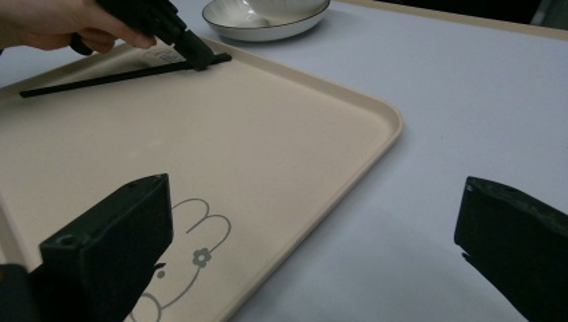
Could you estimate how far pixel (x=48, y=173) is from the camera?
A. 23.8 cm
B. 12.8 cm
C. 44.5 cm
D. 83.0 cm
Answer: A
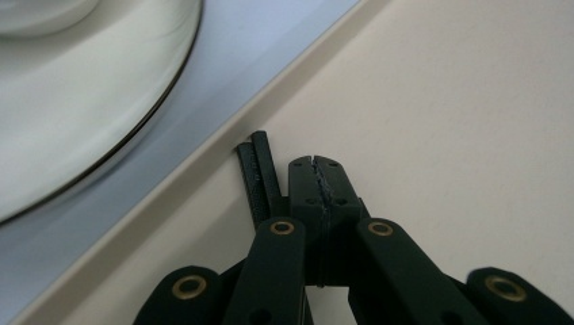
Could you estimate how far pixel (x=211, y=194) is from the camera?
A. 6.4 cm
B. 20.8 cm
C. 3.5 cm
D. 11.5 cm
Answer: D
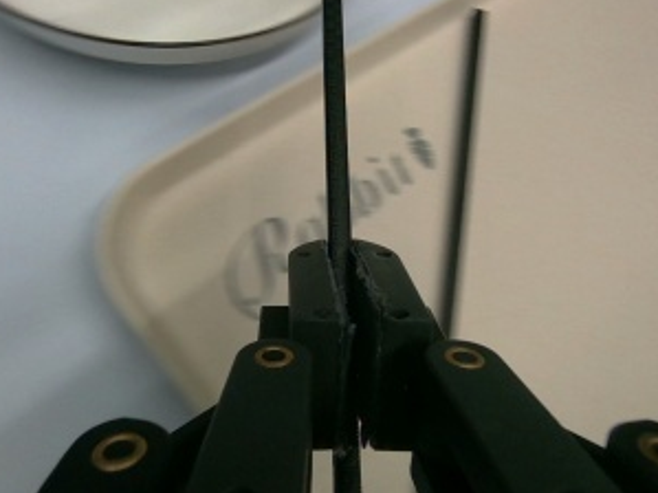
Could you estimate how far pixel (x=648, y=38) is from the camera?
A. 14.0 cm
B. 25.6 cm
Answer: B
